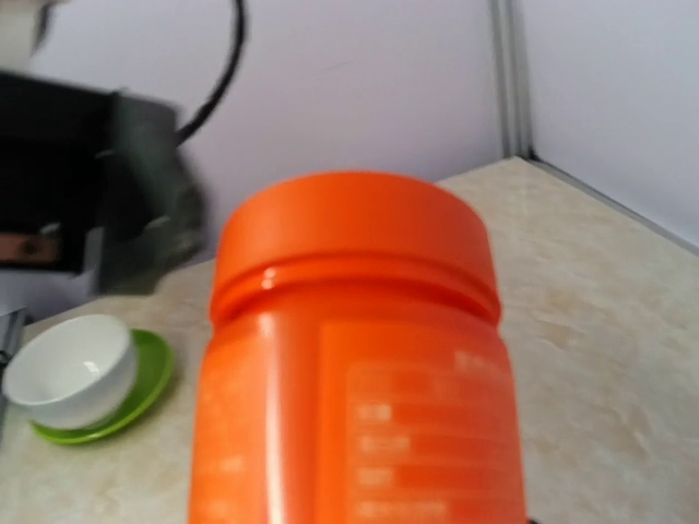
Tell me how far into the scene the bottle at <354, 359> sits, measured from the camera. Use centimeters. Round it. 7
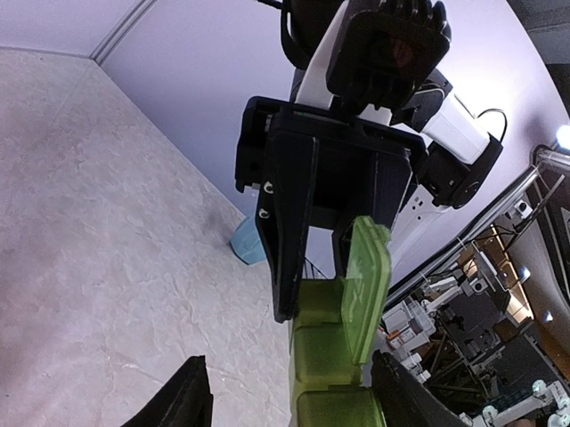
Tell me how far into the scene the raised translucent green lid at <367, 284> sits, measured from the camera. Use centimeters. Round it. 8
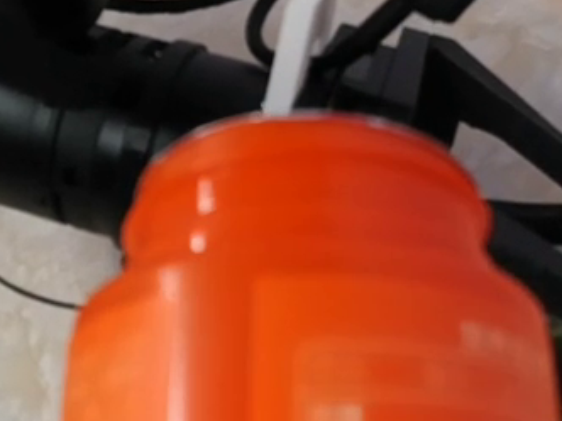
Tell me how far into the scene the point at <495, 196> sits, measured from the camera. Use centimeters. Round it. 30
